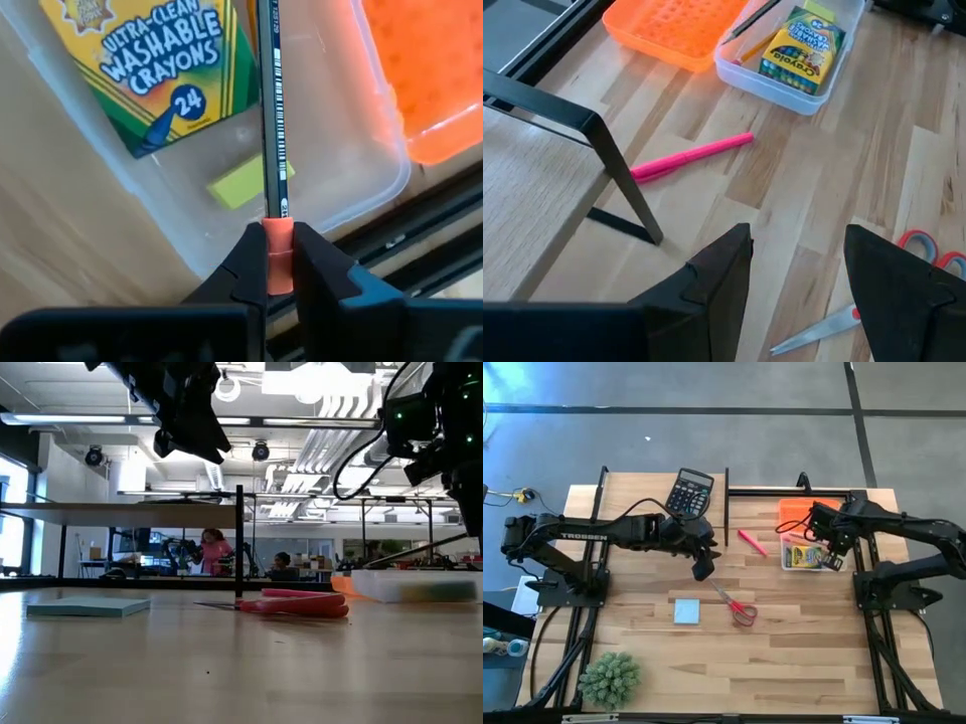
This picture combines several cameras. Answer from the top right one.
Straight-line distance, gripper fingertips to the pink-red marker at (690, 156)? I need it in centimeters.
About 24.6 cm straight-line.
